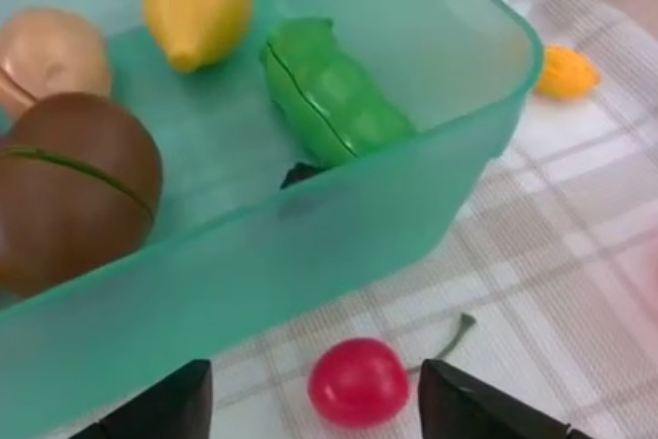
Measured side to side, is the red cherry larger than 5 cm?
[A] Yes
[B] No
B

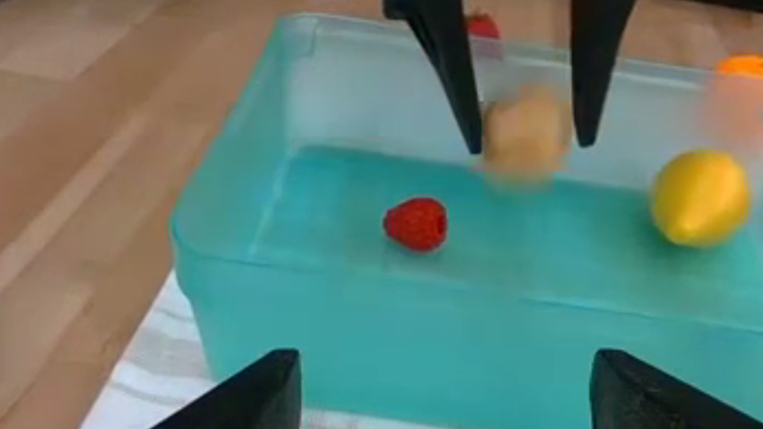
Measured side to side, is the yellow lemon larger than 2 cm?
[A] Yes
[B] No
A

